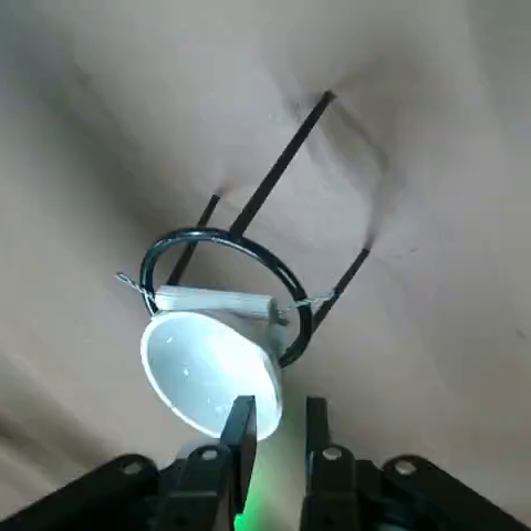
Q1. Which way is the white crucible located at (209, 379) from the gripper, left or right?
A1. Left

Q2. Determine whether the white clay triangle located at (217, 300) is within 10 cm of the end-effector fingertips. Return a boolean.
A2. True

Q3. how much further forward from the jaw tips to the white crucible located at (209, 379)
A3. 1.2 in

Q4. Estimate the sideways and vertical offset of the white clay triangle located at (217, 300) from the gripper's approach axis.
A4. Left 1.1 in, then up 1.5 in

